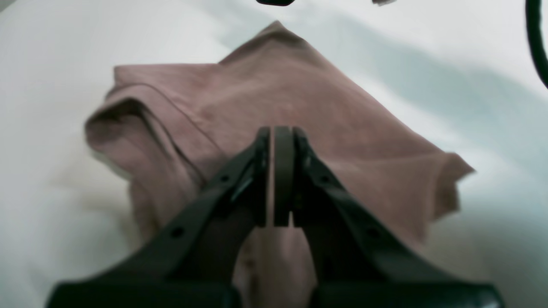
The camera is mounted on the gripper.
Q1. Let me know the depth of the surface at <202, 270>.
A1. 0.064 m

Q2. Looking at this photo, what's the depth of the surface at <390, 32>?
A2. 0.253 m

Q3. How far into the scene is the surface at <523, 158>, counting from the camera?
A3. 0.181 m

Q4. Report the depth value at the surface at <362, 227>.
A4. 0.064 m

